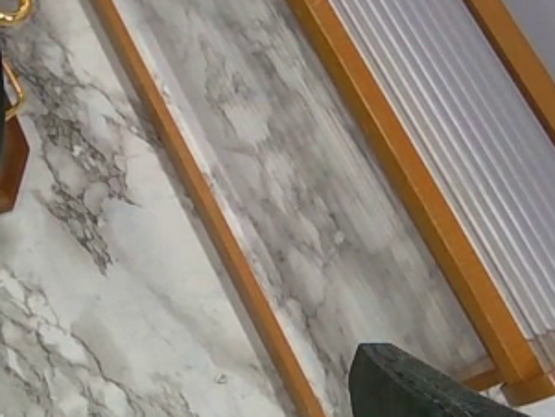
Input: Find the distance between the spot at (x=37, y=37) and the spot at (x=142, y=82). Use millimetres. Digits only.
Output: 85
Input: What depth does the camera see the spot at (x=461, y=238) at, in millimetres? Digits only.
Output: 391
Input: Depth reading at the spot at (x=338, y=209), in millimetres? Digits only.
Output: 568
